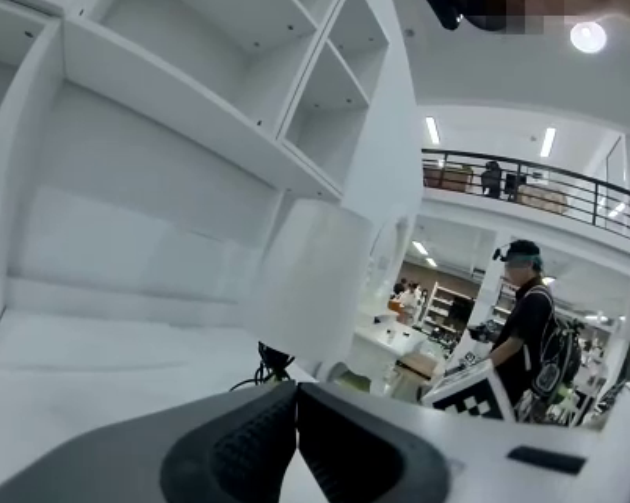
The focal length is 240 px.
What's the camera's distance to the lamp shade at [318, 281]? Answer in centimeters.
25.3
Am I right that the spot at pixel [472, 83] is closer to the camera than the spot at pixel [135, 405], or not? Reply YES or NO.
NO
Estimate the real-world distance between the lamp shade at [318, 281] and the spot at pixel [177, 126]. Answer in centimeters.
50.9
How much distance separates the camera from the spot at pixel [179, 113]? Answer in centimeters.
40.2
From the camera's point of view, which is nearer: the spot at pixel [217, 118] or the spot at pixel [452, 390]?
spot at pixel [452, 390]
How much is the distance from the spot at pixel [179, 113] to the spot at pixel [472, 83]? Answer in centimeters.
581.8
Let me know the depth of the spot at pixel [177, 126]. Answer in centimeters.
47.1
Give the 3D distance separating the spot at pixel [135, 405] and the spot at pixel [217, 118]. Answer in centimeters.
52.9
